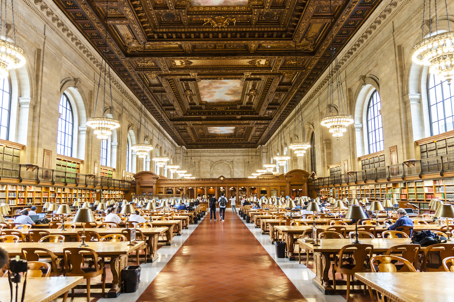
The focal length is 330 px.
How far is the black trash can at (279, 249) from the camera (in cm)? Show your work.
Endpoints: (280, 241), (280, 258)
Real span ≈ 38.8 cm
Span in pixels = 258 − 241 = 17 px
Distance = focal length × real span ÷ span in pixels = 330 × 38.8 ÷ 17 = 753.2 cm
